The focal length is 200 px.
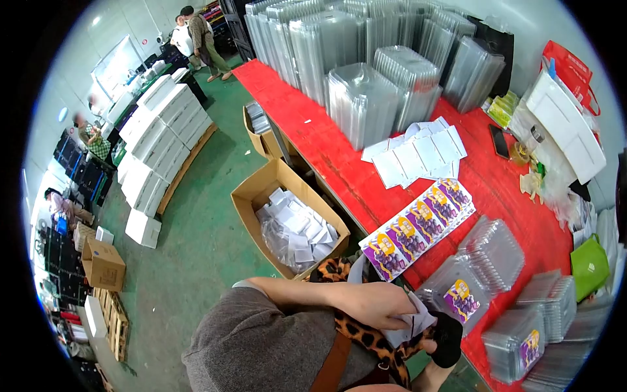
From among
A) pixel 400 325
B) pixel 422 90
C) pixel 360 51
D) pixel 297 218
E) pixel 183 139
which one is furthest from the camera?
pixel 183 139

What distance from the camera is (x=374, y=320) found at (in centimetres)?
25.3

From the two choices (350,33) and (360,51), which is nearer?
(350,33)

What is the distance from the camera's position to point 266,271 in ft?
4.675

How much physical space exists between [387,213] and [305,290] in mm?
299

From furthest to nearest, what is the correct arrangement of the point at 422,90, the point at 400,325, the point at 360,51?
the point at 360,51 → the point at 422,90 → the point at 400,325

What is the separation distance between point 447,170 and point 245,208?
1098 mm

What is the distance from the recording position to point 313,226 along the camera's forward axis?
1.312 meters

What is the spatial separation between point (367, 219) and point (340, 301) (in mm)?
265

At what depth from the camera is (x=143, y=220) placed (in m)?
1.409

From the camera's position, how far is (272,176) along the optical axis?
4.376 feet

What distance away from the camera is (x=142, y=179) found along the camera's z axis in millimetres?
1318

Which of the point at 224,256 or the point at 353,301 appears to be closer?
the point at 353,301

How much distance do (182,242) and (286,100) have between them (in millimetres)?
1663

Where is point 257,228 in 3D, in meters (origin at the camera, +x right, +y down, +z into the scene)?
(-0.426, 0.184, 1.169)

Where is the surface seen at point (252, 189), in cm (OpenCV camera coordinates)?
(-47.4, -5.8, 121.0)

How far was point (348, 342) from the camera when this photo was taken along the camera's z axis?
0.712 feet

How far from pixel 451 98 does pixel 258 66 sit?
38.07 inches

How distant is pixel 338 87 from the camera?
48.2 cm

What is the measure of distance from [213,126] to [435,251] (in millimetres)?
2526

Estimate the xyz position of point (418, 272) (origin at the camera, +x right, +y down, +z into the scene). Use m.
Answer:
(0.225, 0.182, 0.433)

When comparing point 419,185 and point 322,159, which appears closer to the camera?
point 419,185

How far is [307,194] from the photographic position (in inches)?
46.55
